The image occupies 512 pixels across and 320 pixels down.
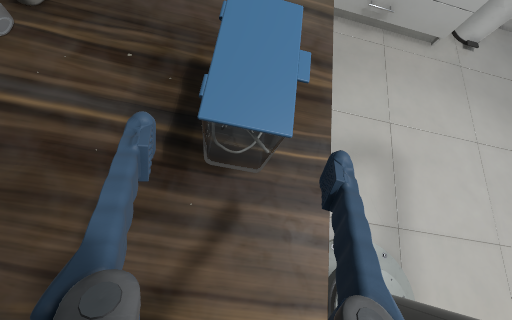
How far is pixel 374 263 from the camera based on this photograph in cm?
9.5

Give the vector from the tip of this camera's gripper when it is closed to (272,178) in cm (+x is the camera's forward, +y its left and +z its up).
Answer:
(16.6, -3.3, -3.4)

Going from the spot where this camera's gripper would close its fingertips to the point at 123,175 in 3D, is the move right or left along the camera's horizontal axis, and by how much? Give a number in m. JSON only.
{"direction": "left", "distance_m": 0.052}

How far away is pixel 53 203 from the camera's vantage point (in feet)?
0.92

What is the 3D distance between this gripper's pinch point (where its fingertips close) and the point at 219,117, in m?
0.05

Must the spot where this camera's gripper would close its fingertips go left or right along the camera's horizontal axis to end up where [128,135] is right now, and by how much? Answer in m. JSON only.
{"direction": "left", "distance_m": 0.066}

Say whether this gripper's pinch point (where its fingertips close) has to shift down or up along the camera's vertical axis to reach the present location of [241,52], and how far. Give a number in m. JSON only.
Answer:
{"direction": "up", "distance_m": 0.100}

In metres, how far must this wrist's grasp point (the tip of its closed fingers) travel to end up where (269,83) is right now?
0.09

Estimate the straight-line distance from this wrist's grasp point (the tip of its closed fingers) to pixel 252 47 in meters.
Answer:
0.12

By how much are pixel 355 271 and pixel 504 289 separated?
5.661ft

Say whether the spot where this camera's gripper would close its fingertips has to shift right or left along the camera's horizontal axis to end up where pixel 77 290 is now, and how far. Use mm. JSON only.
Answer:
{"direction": "left", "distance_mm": 37}

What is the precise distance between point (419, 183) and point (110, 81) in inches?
58.00

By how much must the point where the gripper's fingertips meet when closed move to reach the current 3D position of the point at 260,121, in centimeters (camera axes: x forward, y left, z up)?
(3.8, -1.3, 2.8)

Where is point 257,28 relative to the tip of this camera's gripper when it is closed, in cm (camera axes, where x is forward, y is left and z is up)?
(7.4, -1.0, 13.2)

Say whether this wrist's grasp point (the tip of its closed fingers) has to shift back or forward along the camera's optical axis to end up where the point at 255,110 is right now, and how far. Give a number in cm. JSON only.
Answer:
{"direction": "forward", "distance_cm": 4.0}

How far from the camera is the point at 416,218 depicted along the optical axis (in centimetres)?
121.4

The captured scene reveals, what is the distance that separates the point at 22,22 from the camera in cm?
35.0

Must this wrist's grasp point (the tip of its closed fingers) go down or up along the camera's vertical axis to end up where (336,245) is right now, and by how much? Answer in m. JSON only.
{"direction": "down", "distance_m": 0.051}

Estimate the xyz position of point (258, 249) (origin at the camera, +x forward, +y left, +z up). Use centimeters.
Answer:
(30.7, -0.3, -11.7)

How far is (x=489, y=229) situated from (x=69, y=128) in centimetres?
183.7
